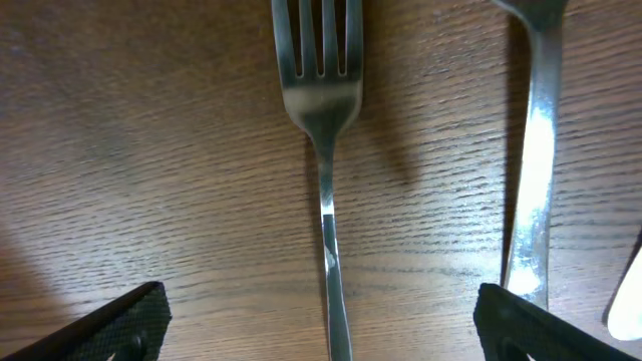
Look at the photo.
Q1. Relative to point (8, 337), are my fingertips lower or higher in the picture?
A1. higher

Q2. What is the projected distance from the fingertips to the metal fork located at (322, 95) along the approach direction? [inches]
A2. 1.2

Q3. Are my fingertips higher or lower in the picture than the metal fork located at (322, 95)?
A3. lower

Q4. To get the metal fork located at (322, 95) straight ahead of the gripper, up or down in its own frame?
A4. up

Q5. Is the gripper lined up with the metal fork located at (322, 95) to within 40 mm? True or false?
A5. false

